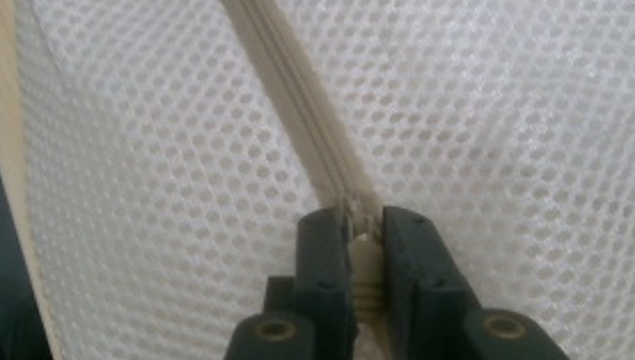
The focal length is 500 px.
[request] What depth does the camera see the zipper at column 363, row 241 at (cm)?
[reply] 10.0
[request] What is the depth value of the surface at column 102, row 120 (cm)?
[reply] 11.5
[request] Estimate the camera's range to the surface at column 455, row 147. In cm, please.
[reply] 11.3
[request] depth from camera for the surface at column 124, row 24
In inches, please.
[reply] 5.1
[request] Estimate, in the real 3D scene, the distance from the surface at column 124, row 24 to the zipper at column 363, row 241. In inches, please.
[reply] 3.3
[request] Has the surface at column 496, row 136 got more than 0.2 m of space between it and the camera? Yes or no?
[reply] No
